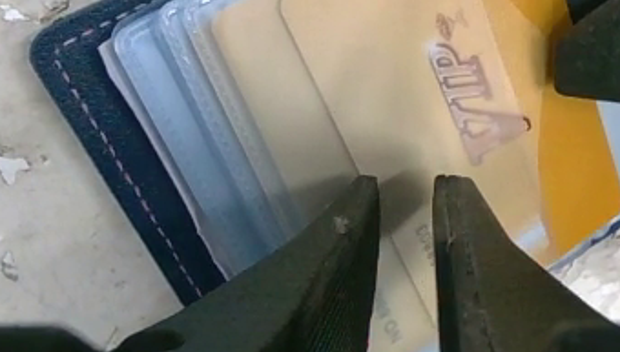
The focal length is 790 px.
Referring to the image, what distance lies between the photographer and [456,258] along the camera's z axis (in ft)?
0.327

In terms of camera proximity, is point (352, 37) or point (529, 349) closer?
point (529, 349)

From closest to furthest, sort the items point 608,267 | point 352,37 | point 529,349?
point 529,349 → point 352,37 → point 608,267

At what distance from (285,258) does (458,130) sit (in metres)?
0.066

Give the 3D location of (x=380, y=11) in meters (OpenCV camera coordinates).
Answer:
(0.013, -0.030, 0.144)

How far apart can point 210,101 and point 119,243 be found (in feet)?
0.109

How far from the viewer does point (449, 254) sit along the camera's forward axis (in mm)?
102

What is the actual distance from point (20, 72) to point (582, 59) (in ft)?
0.329

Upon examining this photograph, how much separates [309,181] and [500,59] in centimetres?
4.5

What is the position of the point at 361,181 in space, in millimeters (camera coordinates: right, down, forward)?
(10, 1, 143)

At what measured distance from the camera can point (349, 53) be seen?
0.475 ft

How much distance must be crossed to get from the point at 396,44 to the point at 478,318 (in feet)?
0.254

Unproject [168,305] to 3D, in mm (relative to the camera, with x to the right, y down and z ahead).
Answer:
(-26, 24, 162)

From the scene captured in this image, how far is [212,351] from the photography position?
0.241ft

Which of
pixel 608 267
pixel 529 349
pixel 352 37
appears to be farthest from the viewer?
pixel 608 267

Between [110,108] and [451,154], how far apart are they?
6.5 centimetres

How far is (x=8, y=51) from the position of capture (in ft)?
0.444

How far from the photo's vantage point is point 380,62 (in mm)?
147

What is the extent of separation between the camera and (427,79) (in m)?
0.151

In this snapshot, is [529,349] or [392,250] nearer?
[529,349]

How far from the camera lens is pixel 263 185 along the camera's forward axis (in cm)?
14.8

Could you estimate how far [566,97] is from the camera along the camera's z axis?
0.163 meters
